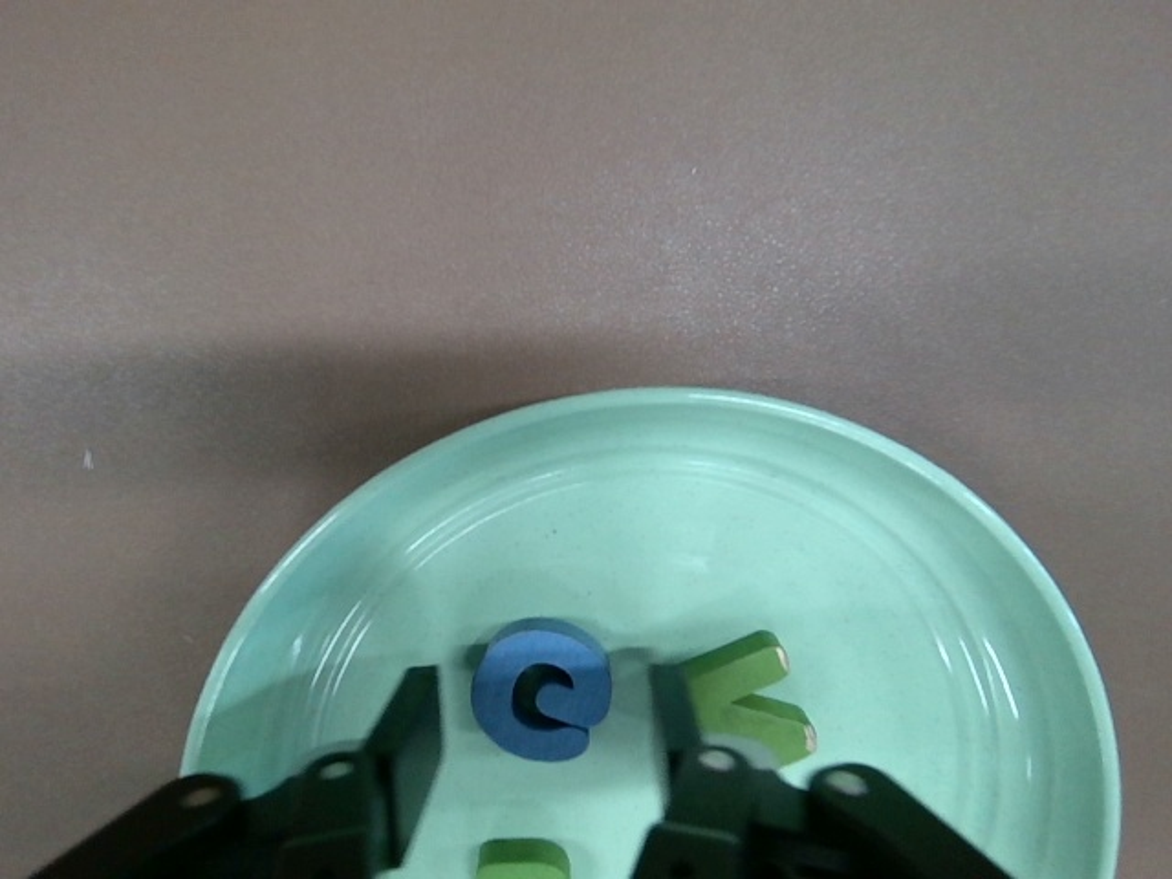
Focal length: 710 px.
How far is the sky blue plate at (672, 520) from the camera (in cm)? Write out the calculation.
Real size: about 17.0 cm
Edge pixels: (229, 633), (1081, 633)
Apparent size = 1081 - 229 = 852 px
Depth = focal length * real size / apparent size = 710 * 17.0 / 852 = 14.2 cm
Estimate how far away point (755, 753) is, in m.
0.16
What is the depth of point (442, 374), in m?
0.16
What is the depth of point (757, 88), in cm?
15.0
